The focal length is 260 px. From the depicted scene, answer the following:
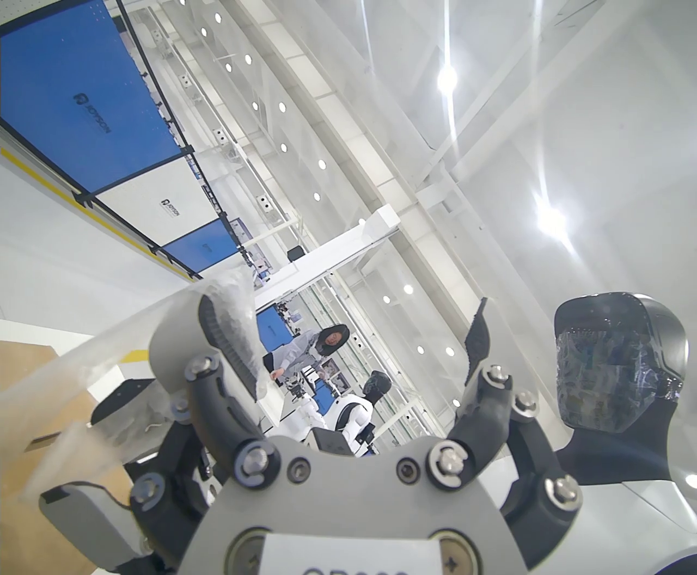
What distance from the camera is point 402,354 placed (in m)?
7.892

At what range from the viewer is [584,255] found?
12.727ft

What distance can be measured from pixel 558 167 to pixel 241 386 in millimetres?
4918

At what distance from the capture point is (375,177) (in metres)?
5.473

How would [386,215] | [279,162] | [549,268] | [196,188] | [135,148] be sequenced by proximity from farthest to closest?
[279,162], [386,215], [549,268], [196,188], [135,148]

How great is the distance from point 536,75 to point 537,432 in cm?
489.7

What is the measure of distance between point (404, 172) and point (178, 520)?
6152 millimetres

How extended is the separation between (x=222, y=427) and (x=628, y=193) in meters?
4.828

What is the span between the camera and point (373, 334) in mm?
7999

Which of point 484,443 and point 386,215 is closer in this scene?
point 484,443

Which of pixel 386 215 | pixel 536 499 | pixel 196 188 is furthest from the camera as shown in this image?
pixel 386 215

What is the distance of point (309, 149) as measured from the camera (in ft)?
20.978

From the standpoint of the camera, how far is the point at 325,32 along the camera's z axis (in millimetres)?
5078

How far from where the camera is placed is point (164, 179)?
2537 millimetres

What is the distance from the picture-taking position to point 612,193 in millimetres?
3226

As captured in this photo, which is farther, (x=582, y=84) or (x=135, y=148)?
(x=582, y=84)

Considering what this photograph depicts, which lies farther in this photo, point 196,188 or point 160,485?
point 196,188

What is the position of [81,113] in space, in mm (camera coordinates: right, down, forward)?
(-1909, -1207, 1634)

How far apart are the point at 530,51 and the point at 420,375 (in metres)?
7.456

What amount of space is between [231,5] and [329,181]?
4603 mm

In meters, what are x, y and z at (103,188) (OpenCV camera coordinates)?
(-2.279, -0.892, 2.207)

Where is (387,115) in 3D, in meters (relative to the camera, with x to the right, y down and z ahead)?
(0.637, -3.418, 5.079)

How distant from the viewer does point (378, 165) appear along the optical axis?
5.546 meters
